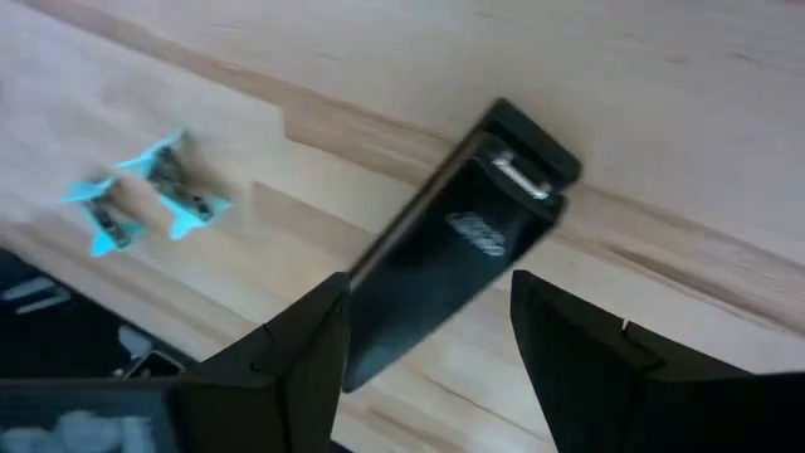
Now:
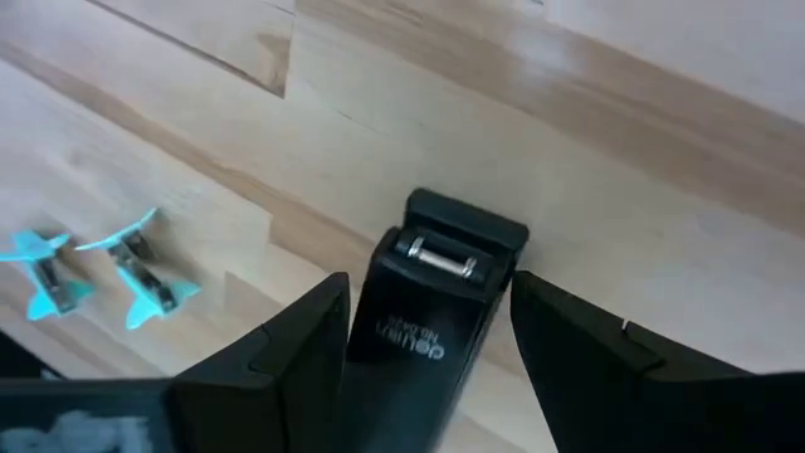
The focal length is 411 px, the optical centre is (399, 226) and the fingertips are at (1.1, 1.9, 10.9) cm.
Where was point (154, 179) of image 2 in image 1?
[176, 99]
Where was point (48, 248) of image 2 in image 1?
[98, 189]
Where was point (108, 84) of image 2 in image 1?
[123, 9]
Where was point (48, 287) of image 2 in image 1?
[105, 228]
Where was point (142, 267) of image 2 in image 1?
[179, 186]
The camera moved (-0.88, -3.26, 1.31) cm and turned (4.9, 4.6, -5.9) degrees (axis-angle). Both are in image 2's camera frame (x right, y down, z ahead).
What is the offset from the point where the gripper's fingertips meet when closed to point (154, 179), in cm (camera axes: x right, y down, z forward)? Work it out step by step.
In image 1: (176, 99)
Lens distortion: small
With the camera's turn undone = (176, 99) rotated by (-4.9, -4.6, 5.9) degrees = (151, 107)
Disparity in y = 107 - 179 = -72 px
Pixels from centre = 107 - 226 = -119 px
Depth = (focal length * move down - pixels from centre * move ahead) / disparity = (411 * (-3.26) - (-119) * 1.31) / (-72) = (-1339.86 - (-155.89)) / (-72) = -1183.97 / (-72) = 16.4 cm
Right of the camera = (x - centre x) * depth / focal length = (154 - 399) * 16.4 / 411 = -9.8 cm
Down from the camera = (y - centre y) * depth / focal length = (179 - 226) * 16.4 / 411 = -1.9 cm
From the fingertips = (right, down, depth) - fingertips = (-9.8, -1.9, 16.4) - (1.1, 1.9, 10.9) = (-10.9, -3.8, 5.5) cm
Between the fingers? no
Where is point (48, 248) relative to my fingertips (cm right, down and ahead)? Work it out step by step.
In image 1: (98, 189)
Lens distortion: small
With the camera's turn undone = (98, 189) rotated by (-4.9, -4.6, 5.9) degrees = (51, 189)
Disparity in y = 189 - 248 = -59 px
Pixels from centre = 189 - 226 = -37 px
Depth = (focal length * move down - pixels from centre * move ahead) / disparity = (411 * (-3.26) - (-37) * 1.31) / (-59) = (-1339.86 - (-48.47)) / (-59) = -1291.39 / (-59) = 21.9 cm
Right of the camera ~ -19.0 cm
Down from the camera ~ 1.2 cm
From the fingertips = (right, down, depth) - fingertips = (-19.0, 1.2, 21.9) - (1.1, 1.9, 10.9) = (-20.1, -0.7, 11.0) cm
Between the fingers? no
